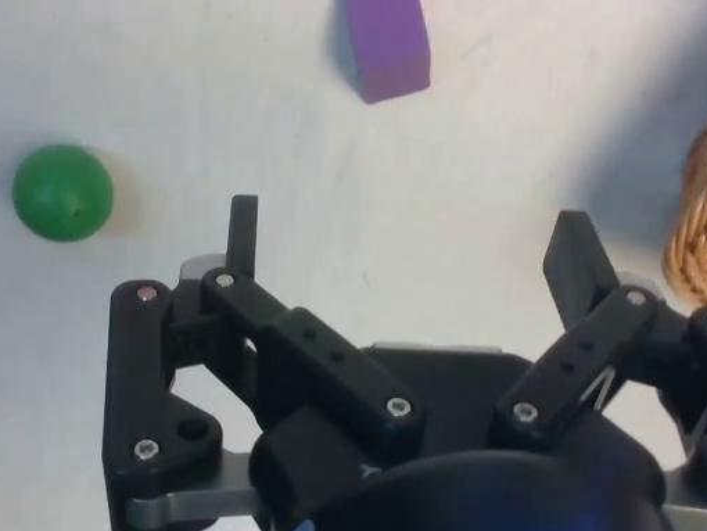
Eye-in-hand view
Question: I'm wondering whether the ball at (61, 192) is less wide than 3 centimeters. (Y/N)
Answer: N

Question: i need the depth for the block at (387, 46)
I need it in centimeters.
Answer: roughly 33 centimeters

